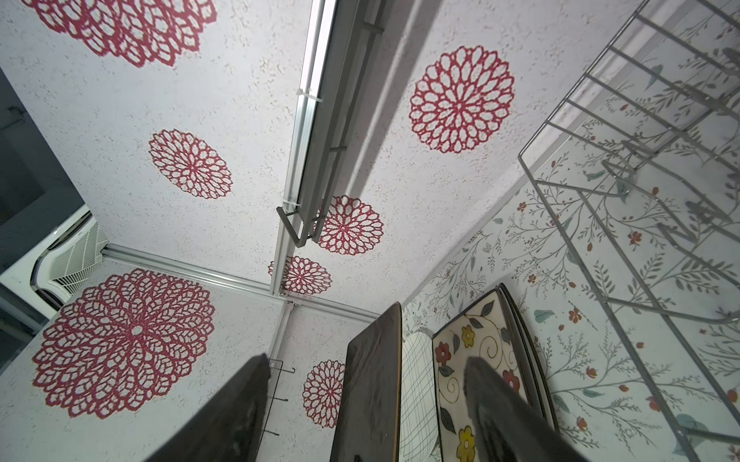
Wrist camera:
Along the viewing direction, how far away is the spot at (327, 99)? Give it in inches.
15.7in.
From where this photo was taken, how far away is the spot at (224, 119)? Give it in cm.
48.7cm.
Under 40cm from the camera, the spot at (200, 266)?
No.
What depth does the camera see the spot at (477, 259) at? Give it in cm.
54.7cm.
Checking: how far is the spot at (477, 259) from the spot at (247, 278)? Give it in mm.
727mm.
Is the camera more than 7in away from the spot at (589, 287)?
Yes.
